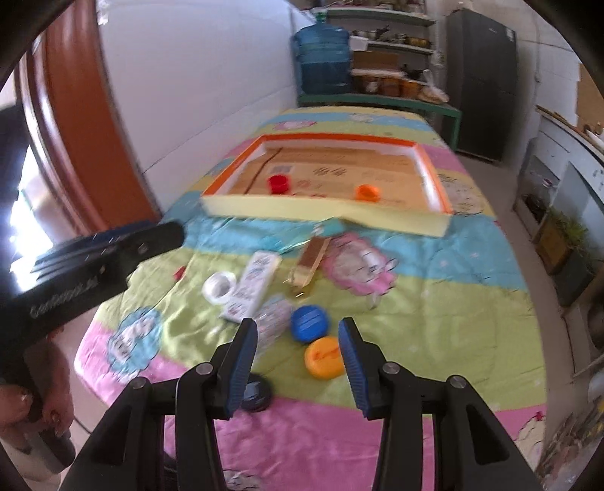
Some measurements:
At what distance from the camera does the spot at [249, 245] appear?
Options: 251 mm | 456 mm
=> 251 mm
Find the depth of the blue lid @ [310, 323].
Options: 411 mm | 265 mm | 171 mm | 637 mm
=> 171 mm
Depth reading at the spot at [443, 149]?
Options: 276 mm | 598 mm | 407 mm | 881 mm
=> 407 mm
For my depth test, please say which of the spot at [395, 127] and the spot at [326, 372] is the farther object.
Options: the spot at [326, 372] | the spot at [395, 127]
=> the spot at [395, 127]
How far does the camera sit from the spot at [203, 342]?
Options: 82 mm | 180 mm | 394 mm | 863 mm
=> 180 mm
